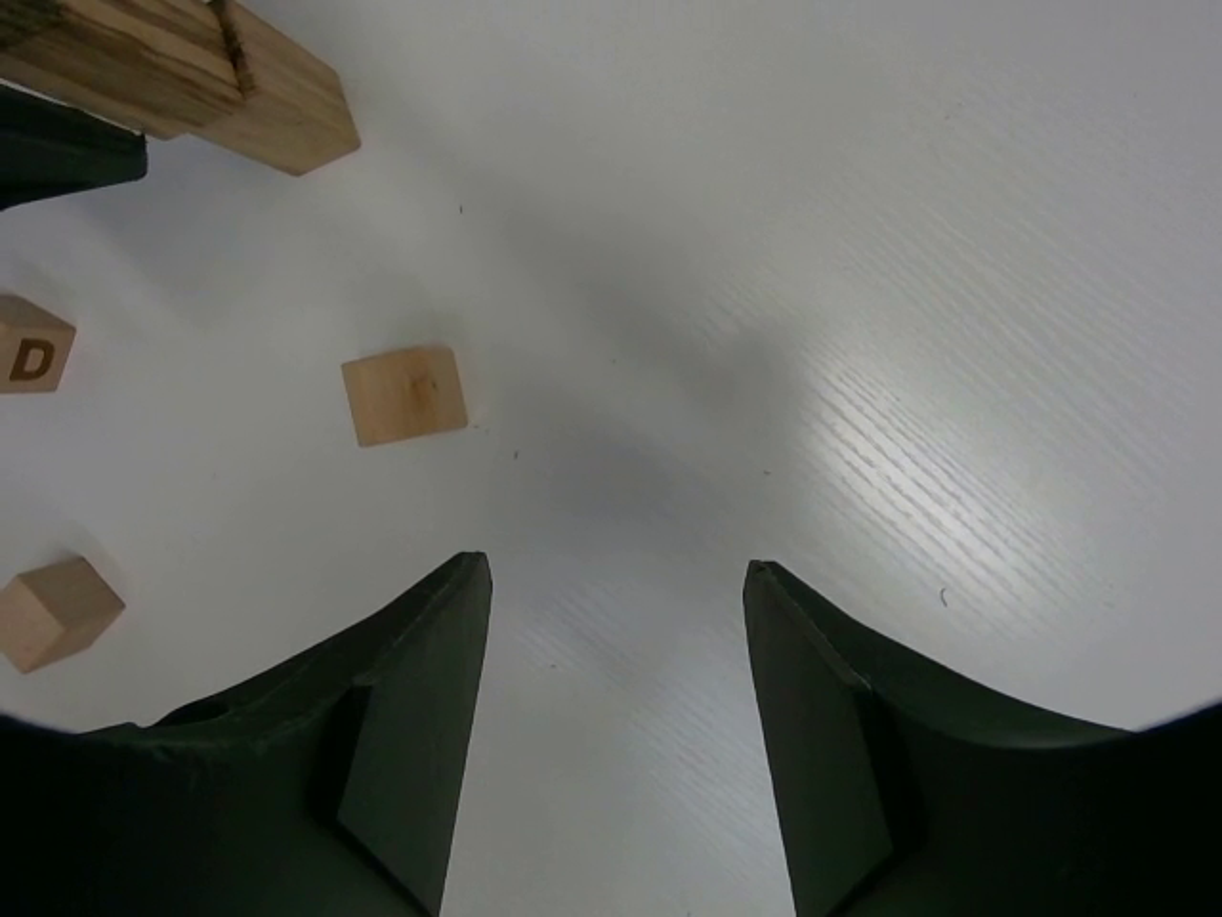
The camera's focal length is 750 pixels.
<question>On a centred gripper, which side is a bumper pad against the block near [405, 392] least needed, left or right?</question>
<answer>Right</answer>
<question>To crop the block near [405, 392] out of this picture while leaving the lettered wooden cube near [35, 339] in, which edge, left or right, should the crop come from?</question>
<answer>Right</answer>
